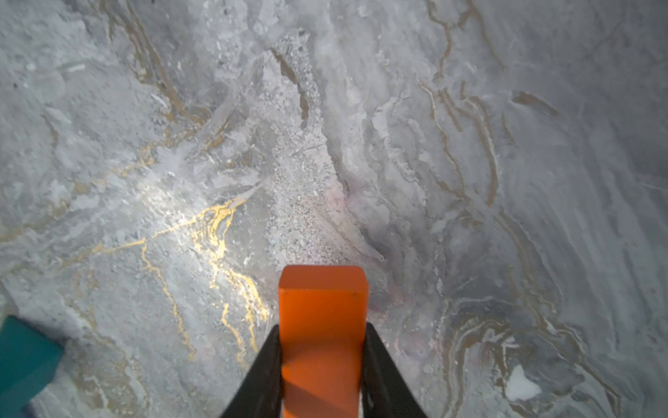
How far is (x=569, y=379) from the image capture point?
0.14 m

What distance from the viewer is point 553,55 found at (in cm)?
11.3

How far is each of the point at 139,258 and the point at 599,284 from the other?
0.843 feet

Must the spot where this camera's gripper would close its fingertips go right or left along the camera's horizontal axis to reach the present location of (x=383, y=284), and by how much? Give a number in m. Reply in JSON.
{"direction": "right", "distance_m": 0.033}

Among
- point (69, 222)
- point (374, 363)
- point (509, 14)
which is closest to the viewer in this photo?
point (374, 363)

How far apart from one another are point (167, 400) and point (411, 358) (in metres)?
0.15

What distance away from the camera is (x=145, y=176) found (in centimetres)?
12.7

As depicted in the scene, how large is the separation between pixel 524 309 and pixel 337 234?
0.11 m

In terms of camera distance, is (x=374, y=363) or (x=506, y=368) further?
(x=506, y=368)

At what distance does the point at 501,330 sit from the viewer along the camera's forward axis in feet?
0.44

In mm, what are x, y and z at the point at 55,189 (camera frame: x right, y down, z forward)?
(-149, -8, 129)

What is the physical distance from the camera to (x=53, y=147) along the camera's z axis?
0.413ft

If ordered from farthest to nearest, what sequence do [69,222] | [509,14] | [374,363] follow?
[69,222] → [509,14] → [374,363]

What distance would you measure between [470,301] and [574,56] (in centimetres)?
12.5

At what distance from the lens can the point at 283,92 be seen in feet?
0.39

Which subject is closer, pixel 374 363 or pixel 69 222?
pixel 374 363

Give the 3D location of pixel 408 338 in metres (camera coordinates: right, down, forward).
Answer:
(0.049, 0.072, 0.135)

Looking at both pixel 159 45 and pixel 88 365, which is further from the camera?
pixel 88 365

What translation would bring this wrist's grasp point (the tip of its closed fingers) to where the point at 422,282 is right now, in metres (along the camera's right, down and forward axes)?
(0.054, -0.010, 0.035)

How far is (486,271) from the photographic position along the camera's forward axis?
129 mm

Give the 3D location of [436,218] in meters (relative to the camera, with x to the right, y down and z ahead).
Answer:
(0.060, 0.007, 0.125)

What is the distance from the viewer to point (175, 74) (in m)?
0.12

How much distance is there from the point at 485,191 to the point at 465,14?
0.08m

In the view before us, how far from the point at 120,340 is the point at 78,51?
15.1 cm

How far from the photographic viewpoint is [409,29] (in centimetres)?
11.3

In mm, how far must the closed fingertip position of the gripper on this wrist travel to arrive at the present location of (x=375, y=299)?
47

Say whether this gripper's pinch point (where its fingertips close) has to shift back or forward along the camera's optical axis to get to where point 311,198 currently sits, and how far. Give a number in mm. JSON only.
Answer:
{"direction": "forward", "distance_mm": 30}
